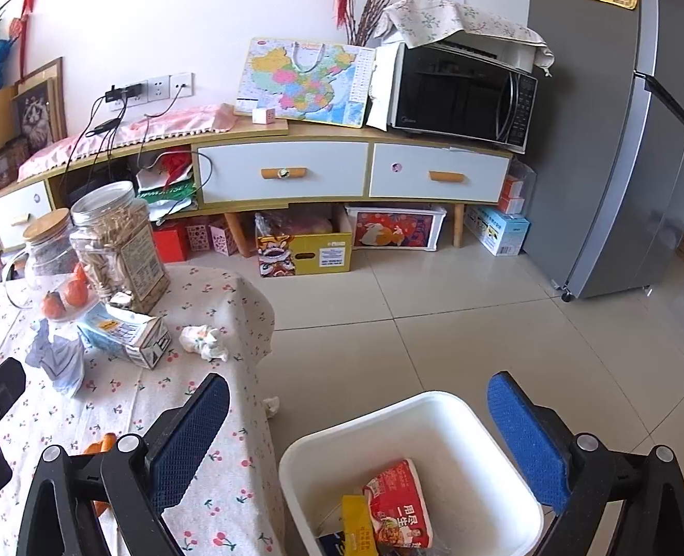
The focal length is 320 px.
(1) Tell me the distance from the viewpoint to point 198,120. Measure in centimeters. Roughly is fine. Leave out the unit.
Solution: 75
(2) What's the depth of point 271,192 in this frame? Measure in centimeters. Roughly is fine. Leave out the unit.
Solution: 87
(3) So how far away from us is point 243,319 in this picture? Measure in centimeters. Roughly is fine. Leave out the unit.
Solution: 39
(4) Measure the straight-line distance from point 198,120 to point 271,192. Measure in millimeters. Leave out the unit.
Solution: 306
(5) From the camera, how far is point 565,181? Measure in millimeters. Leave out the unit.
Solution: 853
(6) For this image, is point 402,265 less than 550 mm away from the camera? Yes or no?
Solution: no
